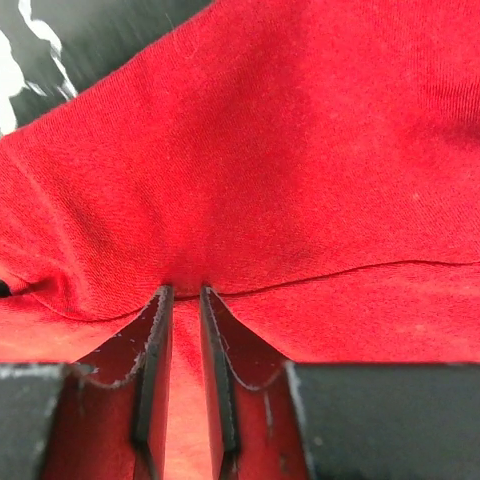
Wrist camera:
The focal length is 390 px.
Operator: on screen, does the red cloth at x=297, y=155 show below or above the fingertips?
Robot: above
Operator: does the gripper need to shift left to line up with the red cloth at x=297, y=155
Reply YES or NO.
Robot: NO
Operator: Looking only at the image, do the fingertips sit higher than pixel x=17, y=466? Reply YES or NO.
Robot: YES
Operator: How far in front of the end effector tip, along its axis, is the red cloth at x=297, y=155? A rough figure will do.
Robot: about 2 centimeters
